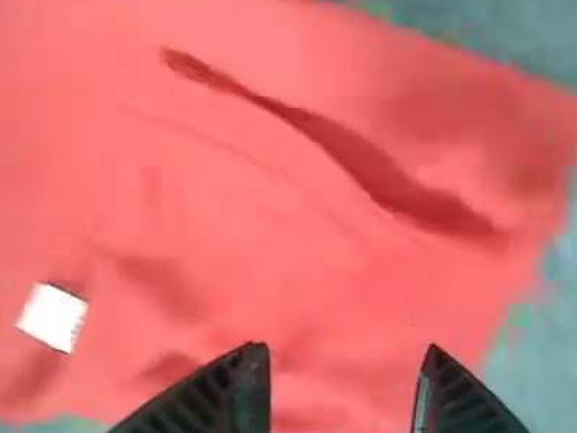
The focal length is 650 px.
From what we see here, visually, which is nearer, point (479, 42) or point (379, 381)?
point (479, 42)

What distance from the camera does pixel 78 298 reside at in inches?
8.51

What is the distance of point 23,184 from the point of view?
200 millimetres

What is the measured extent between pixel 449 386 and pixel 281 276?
0.349 ft

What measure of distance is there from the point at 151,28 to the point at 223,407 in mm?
118

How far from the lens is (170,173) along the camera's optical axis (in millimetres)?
205

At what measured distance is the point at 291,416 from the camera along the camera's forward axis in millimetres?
239

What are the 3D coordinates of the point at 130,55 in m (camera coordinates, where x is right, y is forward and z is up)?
(-0.045, 0.190, 0.046)

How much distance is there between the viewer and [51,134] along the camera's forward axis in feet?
0.643

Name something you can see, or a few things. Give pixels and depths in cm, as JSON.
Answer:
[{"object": "red shirt", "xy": [230, 187], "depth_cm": 20.5}]

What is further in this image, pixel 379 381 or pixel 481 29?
pixel 379 381

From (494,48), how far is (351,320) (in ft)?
0.318

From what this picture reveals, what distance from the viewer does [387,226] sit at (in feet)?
0.676

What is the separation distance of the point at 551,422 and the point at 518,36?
138 mm

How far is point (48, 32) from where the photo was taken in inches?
7.40

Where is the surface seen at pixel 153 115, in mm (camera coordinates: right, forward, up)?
(-40, 198, 30)

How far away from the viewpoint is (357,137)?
0.195 meters
